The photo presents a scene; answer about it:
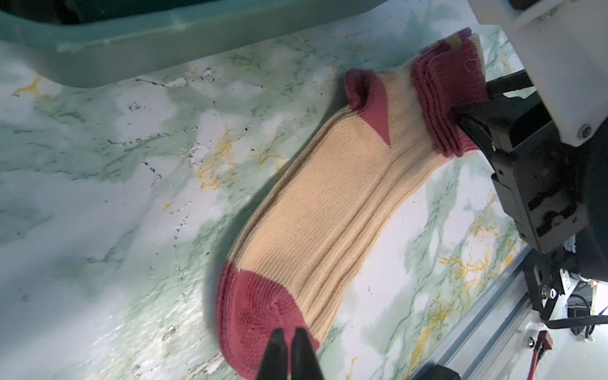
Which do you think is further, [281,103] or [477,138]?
[477,138]

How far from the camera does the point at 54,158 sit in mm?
131

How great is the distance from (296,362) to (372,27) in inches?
8.59

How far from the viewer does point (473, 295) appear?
0.984 ft

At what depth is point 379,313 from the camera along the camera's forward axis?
0.783ft

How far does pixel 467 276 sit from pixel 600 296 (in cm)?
21.0

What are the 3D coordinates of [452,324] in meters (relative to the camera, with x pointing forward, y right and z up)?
(0.284, 0.123, -0.103)

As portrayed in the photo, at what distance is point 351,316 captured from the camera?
0.224m

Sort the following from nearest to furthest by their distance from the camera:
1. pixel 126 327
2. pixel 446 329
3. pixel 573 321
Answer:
pixel 126 327
pixel 446 329
pixel 573 321

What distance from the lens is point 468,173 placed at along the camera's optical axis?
294 millimetres

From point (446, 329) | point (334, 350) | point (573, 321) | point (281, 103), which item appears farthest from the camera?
point (573, 321)

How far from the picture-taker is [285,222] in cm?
18.6

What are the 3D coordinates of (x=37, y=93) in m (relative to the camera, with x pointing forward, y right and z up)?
(0.127, -0.114, 0.039)

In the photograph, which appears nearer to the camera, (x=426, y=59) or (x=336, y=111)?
(x=336, y=111)

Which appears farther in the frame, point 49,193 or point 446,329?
point 446,329

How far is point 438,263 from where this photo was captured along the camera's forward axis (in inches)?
10.77

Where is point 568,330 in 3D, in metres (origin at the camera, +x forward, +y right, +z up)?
(0.394, 0.298, -0.147)

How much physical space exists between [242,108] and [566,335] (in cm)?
43.9

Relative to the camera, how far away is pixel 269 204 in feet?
0.606

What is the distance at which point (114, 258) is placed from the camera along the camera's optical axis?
0.477ft

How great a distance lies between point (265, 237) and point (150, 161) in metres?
0.071

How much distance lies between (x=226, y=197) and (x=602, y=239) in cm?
14.6

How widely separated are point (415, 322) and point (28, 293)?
0.799ft
